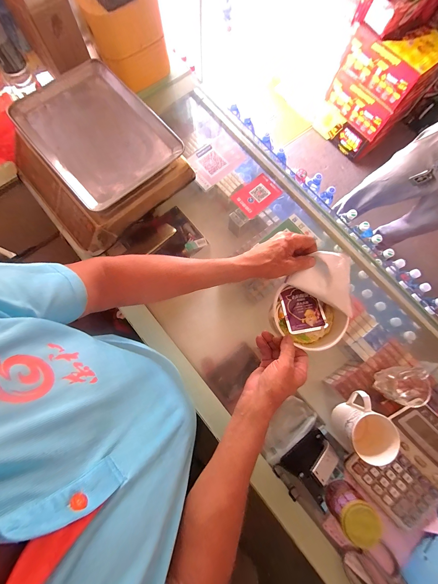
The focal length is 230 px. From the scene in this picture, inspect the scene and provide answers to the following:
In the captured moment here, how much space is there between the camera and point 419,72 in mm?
1117

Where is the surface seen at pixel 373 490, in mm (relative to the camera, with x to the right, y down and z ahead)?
(297, 381, 444)

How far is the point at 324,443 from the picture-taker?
17.61 inches

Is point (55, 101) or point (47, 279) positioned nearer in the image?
point (47, 279)

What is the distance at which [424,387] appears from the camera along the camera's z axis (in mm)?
430

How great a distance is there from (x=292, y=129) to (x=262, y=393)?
195.9cm

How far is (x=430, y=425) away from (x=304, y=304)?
0.33 meters

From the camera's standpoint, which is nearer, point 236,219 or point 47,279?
point 47,279

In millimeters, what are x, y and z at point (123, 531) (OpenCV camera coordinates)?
(-76, 190, 183)

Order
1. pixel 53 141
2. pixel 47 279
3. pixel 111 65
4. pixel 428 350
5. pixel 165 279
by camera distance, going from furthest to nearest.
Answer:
pixel 428 350
pixel 111 65
pixel 53 141
pixel 165 279
pixel 47 279

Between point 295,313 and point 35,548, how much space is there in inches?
16.00

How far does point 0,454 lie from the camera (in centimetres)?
14.0

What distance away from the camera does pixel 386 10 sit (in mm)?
1102

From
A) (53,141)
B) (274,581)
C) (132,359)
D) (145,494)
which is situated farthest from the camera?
(274,581)

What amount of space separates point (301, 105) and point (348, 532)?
2.14 meters

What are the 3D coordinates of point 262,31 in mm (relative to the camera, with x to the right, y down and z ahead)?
(282, -1679, 1490)

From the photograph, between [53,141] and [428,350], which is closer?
[53,141]

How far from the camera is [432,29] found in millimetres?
1161

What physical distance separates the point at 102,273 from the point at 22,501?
0.26 metres

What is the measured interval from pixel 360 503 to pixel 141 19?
1.07 m

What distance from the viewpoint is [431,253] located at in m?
1.56

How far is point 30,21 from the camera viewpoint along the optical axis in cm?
52.8

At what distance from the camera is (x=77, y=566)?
14.8 cm
